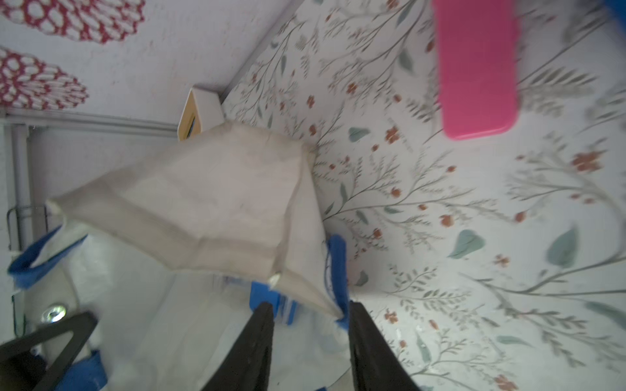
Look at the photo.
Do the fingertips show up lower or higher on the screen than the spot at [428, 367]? higher
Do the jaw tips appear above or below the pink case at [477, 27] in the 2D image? below
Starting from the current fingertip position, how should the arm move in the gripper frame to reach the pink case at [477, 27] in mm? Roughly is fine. right by 132 / up by 120 / forward by 151
